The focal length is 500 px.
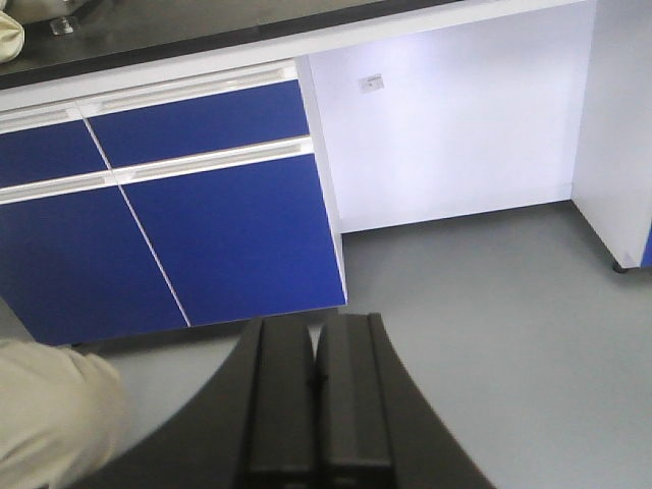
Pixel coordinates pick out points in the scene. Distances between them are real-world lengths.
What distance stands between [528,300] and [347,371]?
1.21m

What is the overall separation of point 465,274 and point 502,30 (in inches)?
23.37

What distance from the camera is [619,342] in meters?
1.05

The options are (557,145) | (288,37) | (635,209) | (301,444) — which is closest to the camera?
(301,444)

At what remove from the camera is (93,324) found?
4.010 feet

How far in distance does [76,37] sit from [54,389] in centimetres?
65.6

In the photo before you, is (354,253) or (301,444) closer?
(301,444)

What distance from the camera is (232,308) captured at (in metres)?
1.19

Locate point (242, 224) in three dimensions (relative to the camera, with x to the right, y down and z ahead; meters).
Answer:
(-0.158, 0.002, 1.044)

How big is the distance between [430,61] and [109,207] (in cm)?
79.0

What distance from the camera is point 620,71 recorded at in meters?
1.04

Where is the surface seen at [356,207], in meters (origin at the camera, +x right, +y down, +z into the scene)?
(0.109, -0.047, 1.421)

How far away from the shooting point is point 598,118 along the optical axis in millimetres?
1177

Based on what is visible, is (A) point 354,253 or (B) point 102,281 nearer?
(B) point 102,281

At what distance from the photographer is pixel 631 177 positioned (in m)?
1.08

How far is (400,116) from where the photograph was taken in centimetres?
125.8

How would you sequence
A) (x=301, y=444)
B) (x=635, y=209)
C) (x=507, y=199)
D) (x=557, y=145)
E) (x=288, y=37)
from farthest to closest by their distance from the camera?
(x=507, y=199) > (x=557, y=145) > (x=635, y=209) > (x=288, y=37) > (x=301, y=444)

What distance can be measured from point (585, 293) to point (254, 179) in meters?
0.81

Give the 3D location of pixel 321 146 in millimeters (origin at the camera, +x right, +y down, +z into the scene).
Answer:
(8, -173, 1106)

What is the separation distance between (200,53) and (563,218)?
1.08 meters

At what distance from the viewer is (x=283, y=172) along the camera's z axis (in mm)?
969

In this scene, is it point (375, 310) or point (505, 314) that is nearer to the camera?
point (505, 314)

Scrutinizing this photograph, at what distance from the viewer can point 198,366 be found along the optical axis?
1210 mm
